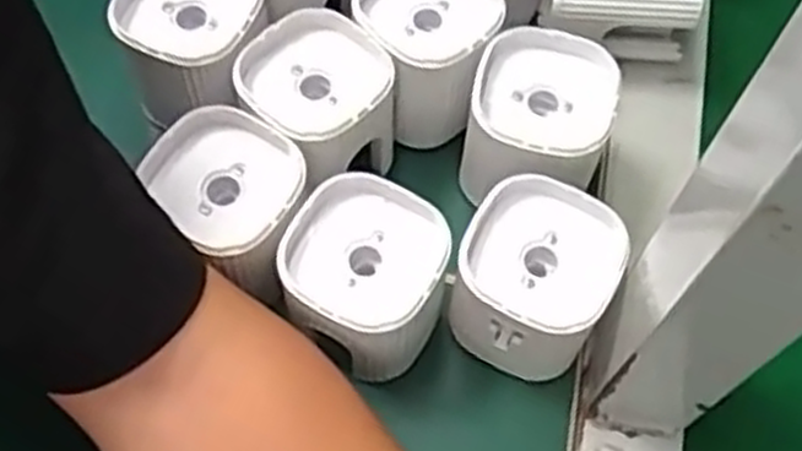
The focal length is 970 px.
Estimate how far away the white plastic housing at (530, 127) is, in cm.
39.4
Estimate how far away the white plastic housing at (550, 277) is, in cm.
36.3
